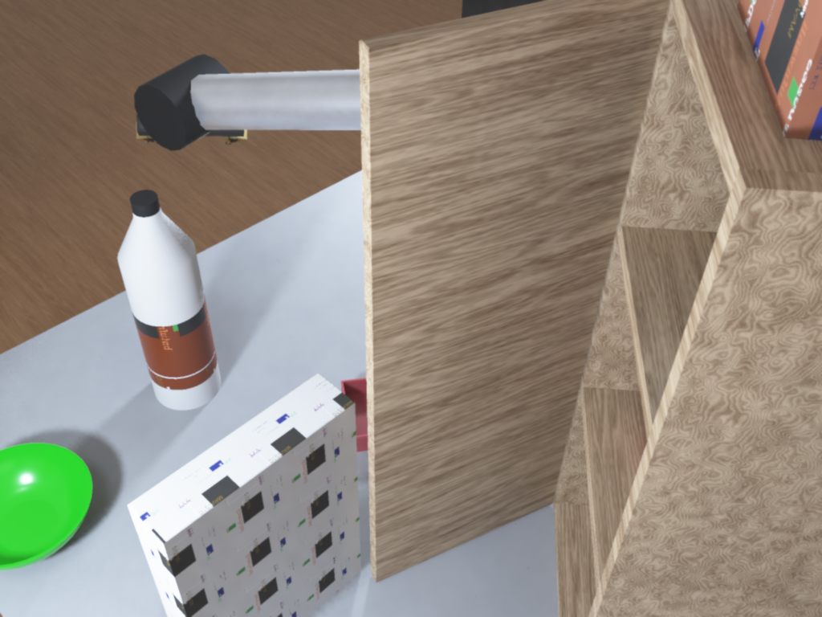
Is the separation between the bottle at (168, 306) and the camera under 50cm?
No
How far away does point (625, 342) sit from the point where this was shot?
Roughly 83.7cm
How far from the camera would you say the box at (260, 514) is?
Roughly 75.4cm
Verify: point (546, 447) has smaller depth from the camera than point (291, 17).
Yes
At what distance from the camera does point (413, 495) appear?
Roughly 88.1cm
Point (291, 17) from the bottle at (168, 306), distance?
Roughly 303.7cm
What is the depth value of point (358, 392)?
Roughly 116.2cm
How far from the camera would you say point (293, 443) is?
Roughly 74.2cm
